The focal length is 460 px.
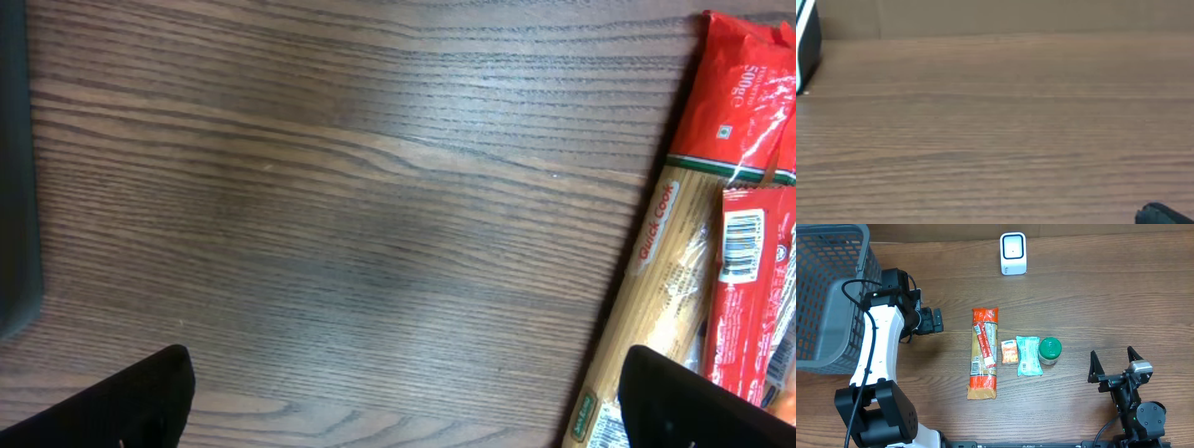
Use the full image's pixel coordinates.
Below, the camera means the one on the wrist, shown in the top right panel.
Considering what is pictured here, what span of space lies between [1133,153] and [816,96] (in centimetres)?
32.5

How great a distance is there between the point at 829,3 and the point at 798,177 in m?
0.31

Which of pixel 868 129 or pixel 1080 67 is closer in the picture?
pixel 868 129

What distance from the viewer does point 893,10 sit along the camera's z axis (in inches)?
23.94

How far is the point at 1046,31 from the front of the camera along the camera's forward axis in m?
0.62

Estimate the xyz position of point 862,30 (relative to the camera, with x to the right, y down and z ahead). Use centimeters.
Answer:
(-18.6, -11.3, 62.4)

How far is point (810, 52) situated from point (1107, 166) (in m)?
0.35

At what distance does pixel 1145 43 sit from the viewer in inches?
23.33

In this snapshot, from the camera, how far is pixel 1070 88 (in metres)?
0.51

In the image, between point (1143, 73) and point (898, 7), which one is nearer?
point (1143, 73)

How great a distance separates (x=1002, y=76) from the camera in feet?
1.73

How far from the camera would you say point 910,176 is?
387 mm

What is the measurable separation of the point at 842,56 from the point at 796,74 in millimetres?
107

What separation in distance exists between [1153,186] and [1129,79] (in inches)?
6.53

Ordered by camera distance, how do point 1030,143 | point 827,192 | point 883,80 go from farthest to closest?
point 883,80 > point 1030,143 > point 827,192

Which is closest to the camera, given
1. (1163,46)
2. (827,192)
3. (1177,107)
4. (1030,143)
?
(827,192)

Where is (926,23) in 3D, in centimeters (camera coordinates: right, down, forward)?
(-9.3, -12.0, 61.7)

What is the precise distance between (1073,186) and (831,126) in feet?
0.77

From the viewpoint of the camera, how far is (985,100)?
48.4 cm

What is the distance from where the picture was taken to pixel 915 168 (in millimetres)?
394

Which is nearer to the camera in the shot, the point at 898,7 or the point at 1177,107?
the point at 1177,107

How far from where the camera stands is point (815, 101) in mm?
485

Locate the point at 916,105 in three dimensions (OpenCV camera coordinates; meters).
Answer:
(-0.082, -0.007, 0.480)
